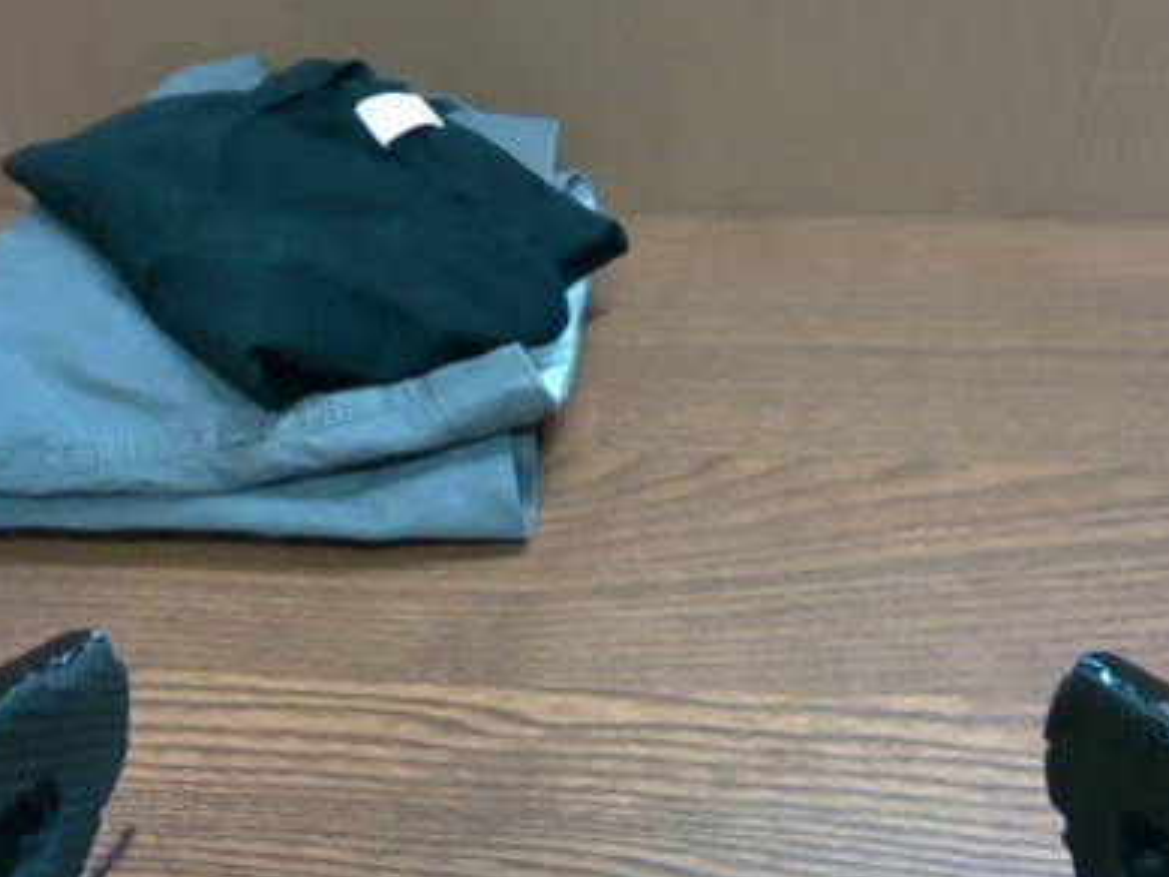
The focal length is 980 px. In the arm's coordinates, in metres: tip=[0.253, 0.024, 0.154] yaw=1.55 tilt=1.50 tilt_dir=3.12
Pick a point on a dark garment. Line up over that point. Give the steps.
Dark garment: pixel (341, 262)
Where the gripper would land: below the picture
Offset right in the picture ≈ -0.095 m
Offset up in the picture ≈ 0.262 m
Picture right, in the arm's axes = (cos(yaw), sin(yaw)) = (cos(1.55), sin(1.55)) = (0.021, 1.000)
Picture up, in the arm's axes = (-sin(yaw), cos(yaw)) = (-1.000, 0.021)
Move = offset right · picture right + offset up · picture up = -0.095 · (0.021, 1.000) + 0.262 · (-1.000, 0.021) = (-0.264, -0.089) m
New position = tip + move = (0.253, 0.024) + (-0.264, -0.089) = (-0.011, -0.065) m
Distance to move = √((-0.264)² + (-0.089)²) = 0.279 m
Already lined up (within 0.02 m)? 0.279 ≥ 0.02, so no
